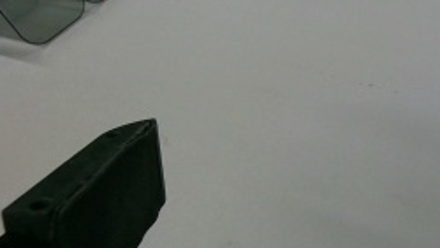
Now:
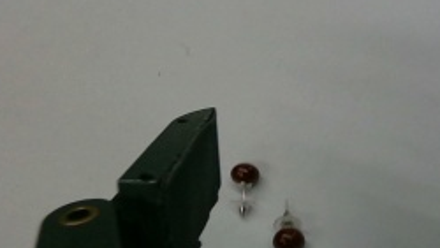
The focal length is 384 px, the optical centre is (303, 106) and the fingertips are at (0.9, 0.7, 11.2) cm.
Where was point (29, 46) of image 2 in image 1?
[13, 130]
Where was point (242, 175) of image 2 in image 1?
out of view
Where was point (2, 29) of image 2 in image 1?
out of view
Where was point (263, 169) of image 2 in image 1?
out of view
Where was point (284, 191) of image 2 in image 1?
out of view
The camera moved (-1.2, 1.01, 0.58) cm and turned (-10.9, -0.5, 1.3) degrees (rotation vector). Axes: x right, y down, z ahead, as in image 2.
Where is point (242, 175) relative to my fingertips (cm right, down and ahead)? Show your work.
Same point in image 1: out of view, so can't triangulate
Estimated depth ~ 15.6 cm
Right of the camera = (x - centre x) * depth / focal length = (242 - 303) * 15.6 / 384 = -2.5 cm
Down from the camera = (y - centre y) * depth / focal length = (175 - 106) * 15.6 / 384 = 2.8 cm
Offset = (right, down, depth) - fingertips = (-2.5, 2.8, 15.6) - (0.9, 0.7, 11.2) = (-3.4, 2.1, 4.4) cm
Would closing now pinch that exact spot? no
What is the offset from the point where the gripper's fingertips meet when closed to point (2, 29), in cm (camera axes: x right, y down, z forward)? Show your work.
Same point in image 1: out of view, so can't triangulate
Estimated depth ~ 24.1 cm
Right of the camera ~ -19.1 cm
Down from the camera ~ -5.0 cm
Offset = (right, down, depth) - fingertips = (-19.1, -5.0, 24.1) - (0.9, 0.7, 11.2) = (-20.0, -5.7, 12.9) cm
Would closing now pinch that exact spot? no
